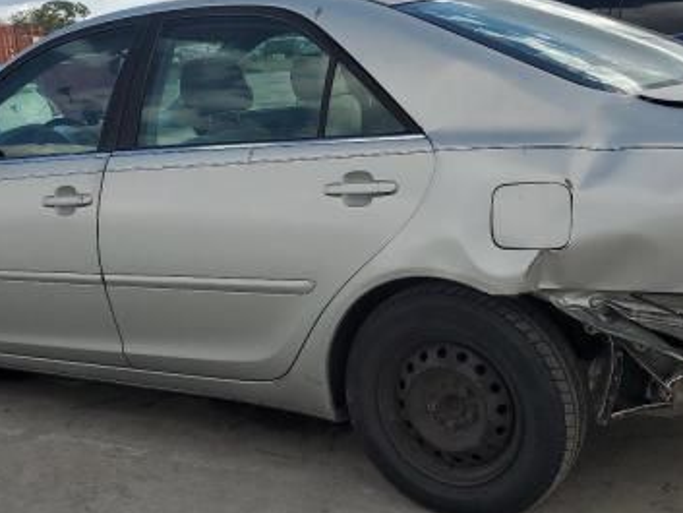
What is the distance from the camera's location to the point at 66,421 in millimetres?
4432

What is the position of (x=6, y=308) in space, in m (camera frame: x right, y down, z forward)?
(-1.31, 0.20, 4.21)

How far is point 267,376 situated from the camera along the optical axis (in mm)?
3599

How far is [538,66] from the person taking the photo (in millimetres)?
3172

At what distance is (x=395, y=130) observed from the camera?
3.24 meters

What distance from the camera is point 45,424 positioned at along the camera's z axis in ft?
14.4

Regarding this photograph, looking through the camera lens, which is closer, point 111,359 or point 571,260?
point 571,260

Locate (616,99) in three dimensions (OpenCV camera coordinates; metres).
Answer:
(0.77, -0.44, 3.02)

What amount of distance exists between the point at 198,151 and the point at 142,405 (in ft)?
4.58

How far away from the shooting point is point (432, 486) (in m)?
3.32

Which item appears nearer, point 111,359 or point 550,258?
point 550,258

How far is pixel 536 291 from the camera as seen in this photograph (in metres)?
2.97

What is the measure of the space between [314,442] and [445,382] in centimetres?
98

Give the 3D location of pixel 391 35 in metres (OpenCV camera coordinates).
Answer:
(0.16, -0.69, 3.35)

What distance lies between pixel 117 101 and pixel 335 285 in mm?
1192

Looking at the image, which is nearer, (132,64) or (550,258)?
(550,258)

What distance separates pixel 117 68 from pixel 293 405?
55.1 inches

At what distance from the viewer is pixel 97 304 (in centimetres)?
391

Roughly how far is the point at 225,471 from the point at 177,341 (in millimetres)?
493

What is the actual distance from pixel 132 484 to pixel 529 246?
1.69 m

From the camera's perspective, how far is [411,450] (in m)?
3.36
